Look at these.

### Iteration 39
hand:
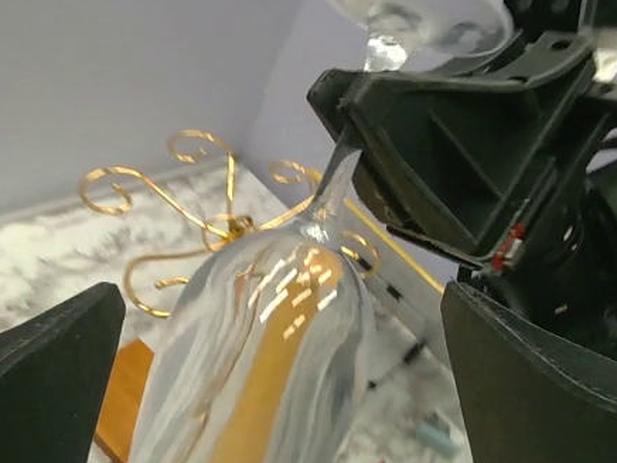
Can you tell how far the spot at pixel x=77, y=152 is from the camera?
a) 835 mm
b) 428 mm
a
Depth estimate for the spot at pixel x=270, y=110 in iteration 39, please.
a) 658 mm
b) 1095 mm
b
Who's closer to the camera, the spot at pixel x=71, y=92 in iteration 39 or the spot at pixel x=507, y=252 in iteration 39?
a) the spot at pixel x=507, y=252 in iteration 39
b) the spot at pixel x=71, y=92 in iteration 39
a

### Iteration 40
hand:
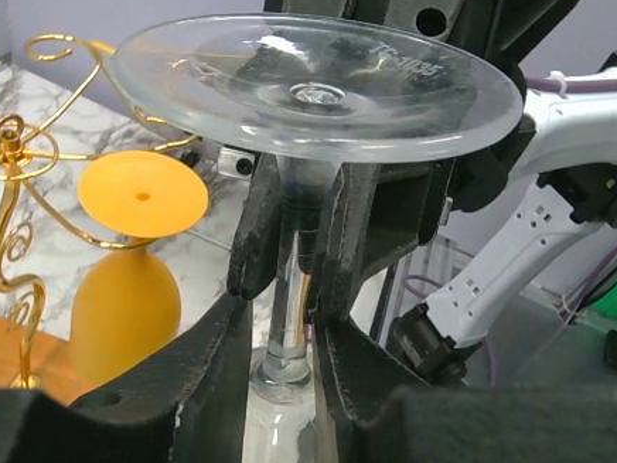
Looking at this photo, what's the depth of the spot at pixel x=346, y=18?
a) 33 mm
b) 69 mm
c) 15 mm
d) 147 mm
d
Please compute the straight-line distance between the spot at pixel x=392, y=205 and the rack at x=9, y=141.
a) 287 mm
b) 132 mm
a
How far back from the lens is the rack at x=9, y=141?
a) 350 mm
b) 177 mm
a
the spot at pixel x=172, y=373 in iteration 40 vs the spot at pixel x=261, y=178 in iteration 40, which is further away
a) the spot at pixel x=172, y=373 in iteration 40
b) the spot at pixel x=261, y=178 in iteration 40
b
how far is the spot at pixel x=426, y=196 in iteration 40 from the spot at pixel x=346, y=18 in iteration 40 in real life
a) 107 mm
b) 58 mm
b
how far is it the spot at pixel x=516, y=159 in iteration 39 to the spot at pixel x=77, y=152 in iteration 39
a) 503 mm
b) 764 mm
b
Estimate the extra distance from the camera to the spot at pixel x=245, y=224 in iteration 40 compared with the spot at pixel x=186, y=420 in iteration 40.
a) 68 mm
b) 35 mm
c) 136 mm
b
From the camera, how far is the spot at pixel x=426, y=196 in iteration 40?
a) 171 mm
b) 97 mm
a
